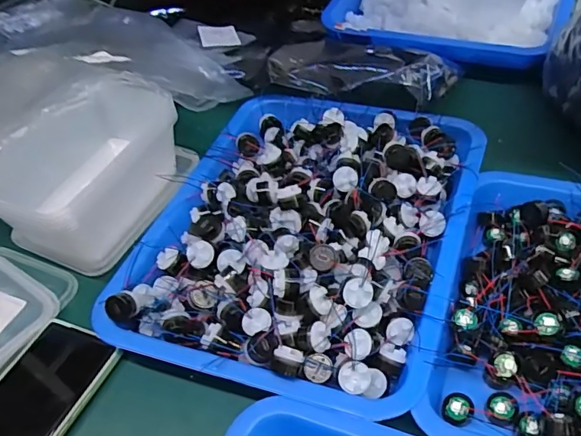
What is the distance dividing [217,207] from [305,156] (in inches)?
4.21

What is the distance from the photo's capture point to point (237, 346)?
367mm

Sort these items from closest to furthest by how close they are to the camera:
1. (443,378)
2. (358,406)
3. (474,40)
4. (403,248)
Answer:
(358,406) < (443,378) < (403,248) < (474,40)

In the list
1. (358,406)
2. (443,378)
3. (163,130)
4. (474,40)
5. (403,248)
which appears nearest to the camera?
(358,406)

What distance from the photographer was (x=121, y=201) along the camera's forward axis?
0.448m

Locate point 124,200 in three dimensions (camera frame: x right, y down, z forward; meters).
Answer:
(-0.141, -0.012, 0.450)

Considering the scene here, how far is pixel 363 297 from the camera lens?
34.5 centimetres

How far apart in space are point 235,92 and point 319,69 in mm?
99

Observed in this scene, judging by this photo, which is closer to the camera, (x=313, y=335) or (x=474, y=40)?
(x=313, y=335)

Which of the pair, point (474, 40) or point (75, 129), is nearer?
point (75, 129)

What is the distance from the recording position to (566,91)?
0.515 m

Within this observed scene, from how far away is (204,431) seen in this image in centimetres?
35.2

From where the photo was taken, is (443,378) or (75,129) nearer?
(443,378)

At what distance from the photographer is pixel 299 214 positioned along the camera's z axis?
16.51 inches

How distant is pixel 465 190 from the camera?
42.8 centimetres

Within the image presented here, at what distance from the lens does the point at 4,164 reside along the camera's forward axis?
433mm

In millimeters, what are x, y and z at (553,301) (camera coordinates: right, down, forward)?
(190, 61, 341)

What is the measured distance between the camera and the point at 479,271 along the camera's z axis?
37.7 centimetres

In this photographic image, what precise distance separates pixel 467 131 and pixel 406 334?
22.5cm

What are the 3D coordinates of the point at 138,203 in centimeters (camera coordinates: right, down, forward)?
(-13.5, -1.0, 46.9)

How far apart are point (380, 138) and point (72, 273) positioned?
0.997 ft

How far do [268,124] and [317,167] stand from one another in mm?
89

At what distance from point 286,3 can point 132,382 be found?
1.832 ft
